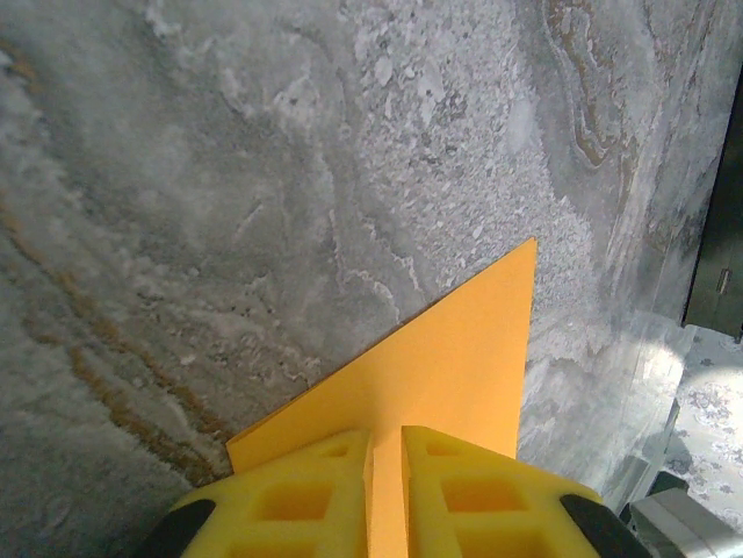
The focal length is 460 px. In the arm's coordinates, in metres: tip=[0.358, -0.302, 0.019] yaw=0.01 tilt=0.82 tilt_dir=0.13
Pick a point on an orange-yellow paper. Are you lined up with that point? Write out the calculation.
Orange-yellow paper: at (447, 372)
Spot straight below the gripper: (370, 442)
Offset right in the picture ≈ 0.027 m
Offset up in the picture ≈ 0.005 m
Picture right, in the arm's axes = (cos(yaw), sin(yaw)) = (cos(0.01), sin(0.01)) = (1.000, 0.010)
Picture up, in the arm's axes = (-sin(yaw), cos(yaw)) = (-0.010, 1.000)
Move = offset right × picture right + offset up × picture up = 0.027 × (1.000, 0.010) + 0.005 × (-0.010, 1.000) = (0.027, 0.005) m
Target = tip + move = (0.358, -0.302) + (0.027, 0.005) = (0.385, -0.297) m
Length of the move = √(0.027² + 0.005²) = 0.027 m
Lined up (within 0.02 m)? 0.027 ≥ 0.02, so no
